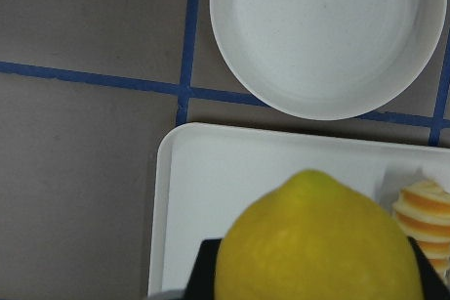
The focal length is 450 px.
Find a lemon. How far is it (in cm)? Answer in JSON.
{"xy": [315, 259], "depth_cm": 10.3}
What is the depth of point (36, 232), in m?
0.44
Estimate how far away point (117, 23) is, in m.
0.40
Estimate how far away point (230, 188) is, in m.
0.43
